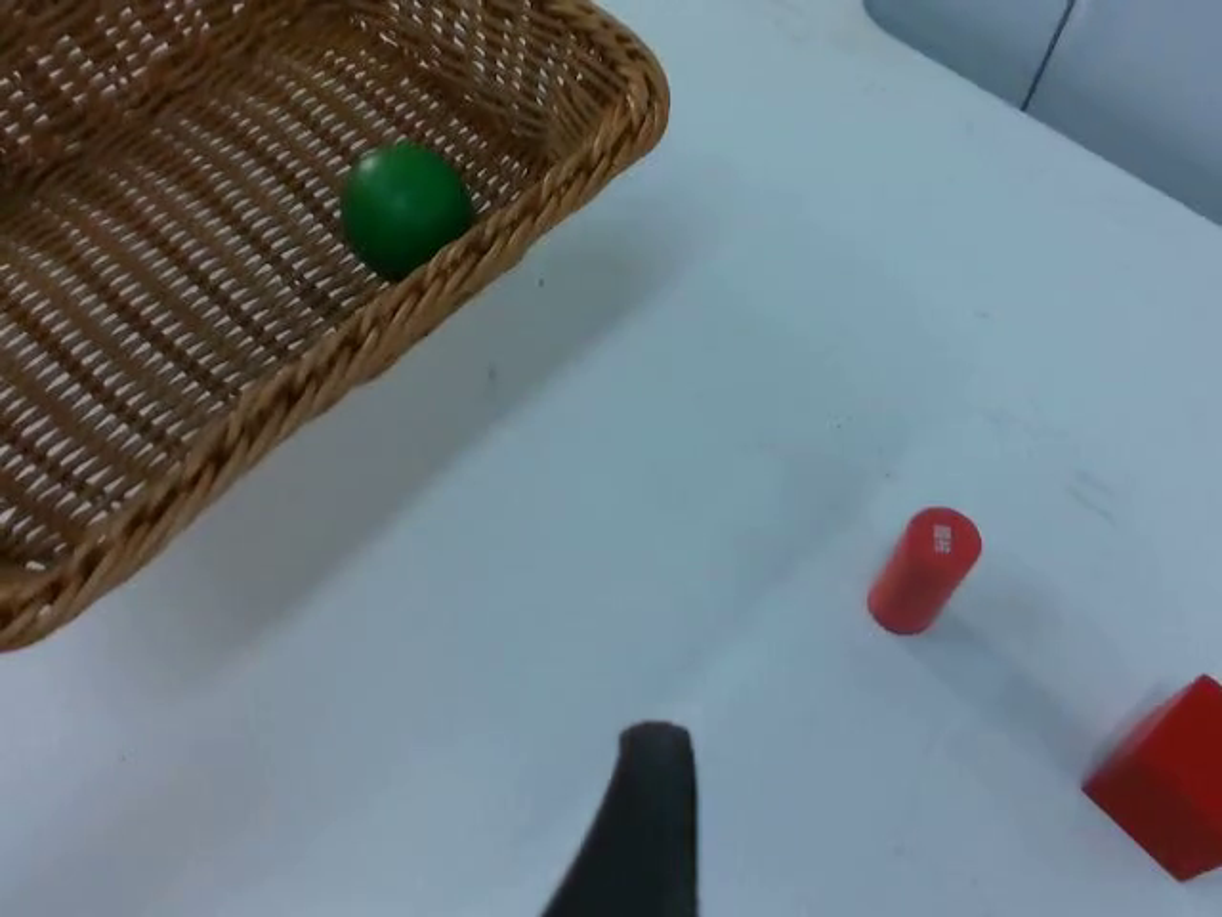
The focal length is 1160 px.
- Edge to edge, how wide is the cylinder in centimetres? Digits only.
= 2.7
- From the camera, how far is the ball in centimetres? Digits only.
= 45.7
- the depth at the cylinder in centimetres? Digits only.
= 44.7
